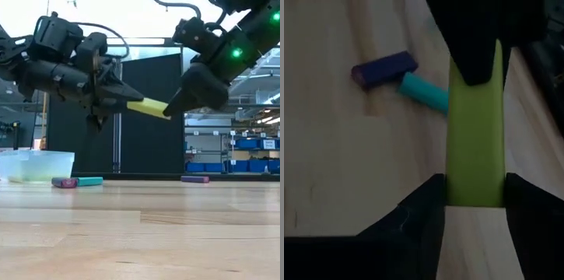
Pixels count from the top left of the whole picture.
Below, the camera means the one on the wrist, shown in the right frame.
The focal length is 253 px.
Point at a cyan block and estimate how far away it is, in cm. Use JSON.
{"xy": [425, 91], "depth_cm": 28.0}
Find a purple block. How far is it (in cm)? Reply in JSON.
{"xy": [383, 68], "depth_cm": 26.6}
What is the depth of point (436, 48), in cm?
35.5
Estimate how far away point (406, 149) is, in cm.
24.8
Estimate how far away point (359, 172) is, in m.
0.214
